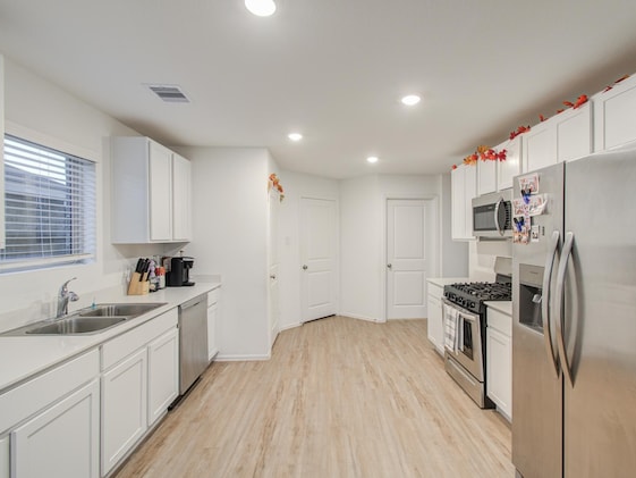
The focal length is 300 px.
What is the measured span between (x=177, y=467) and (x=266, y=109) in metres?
2.59

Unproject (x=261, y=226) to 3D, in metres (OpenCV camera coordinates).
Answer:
(-0.65, -0.14, 3.57)

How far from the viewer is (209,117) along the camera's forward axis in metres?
2.70

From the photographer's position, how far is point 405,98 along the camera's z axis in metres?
2.20

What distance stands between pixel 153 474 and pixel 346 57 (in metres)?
2.75

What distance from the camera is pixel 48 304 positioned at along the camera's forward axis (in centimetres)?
210

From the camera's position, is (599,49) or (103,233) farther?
(103,233)

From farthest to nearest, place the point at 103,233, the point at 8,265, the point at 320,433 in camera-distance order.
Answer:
1. the point at 103,233
2. the point at 320,433
3. the point at 8,265

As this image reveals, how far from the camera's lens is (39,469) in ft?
4.43

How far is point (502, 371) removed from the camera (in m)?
2.21

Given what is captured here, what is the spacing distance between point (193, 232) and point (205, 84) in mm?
1888

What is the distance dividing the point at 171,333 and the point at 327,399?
144 cm

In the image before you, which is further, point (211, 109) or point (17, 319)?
point (211, 109)

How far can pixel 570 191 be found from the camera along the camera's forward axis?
1303 mm

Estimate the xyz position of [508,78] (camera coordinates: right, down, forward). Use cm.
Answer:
(124, -104, 189)

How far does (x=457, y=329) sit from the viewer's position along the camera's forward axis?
2.75 m

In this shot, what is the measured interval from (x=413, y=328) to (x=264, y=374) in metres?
2.51

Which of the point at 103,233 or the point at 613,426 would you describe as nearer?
the point at 613,426

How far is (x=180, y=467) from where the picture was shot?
1958 millimetres

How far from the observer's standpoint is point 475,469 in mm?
1824

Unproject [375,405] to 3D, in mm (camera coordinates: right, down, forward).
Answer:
(502, 1426, 2555)

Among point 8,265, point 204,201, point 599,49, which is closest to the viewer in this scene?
point 599,49

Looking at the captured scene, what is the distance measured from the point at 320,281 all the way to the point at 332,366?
2053 mm
